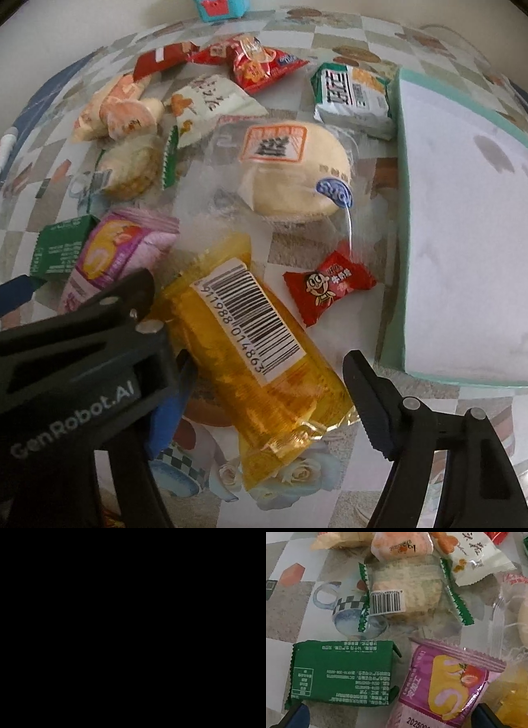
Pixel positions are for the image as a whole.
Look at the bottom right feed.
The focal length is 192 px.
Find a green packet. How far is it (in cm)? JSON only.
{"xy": [343, 674], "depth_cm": 11.7}
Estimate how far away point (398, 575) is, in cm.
13.4
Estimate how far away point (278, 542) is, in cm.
18.7
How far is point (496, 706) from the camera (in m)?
0.13
